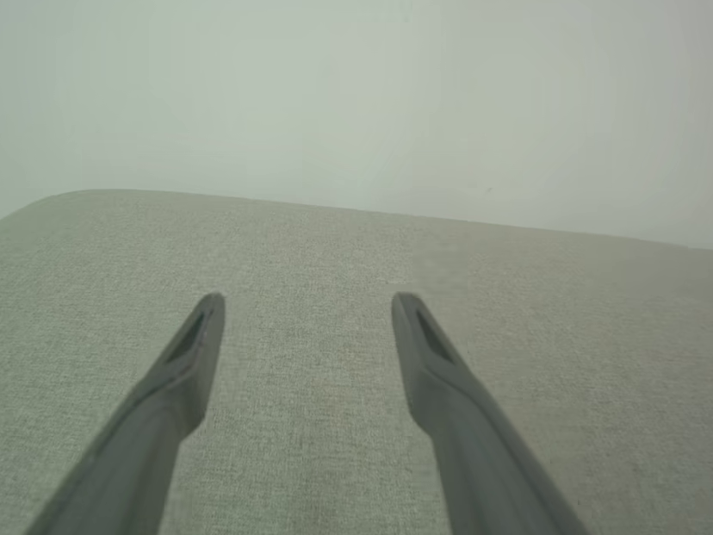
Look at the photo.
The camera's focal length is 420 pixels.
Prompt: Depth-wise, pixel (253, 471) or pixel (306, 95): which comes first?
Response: pixel (253, 471)

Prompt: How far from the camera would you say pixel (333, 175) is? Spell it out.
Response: sixty-six centimetres

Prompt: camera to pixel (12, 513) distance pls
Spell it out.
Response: fifteen centimetres

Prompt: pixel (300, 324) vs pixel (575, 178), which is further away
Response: pixel (575, 178)

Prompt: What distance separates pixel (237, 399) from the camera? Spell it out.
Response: twenty-two centimetres

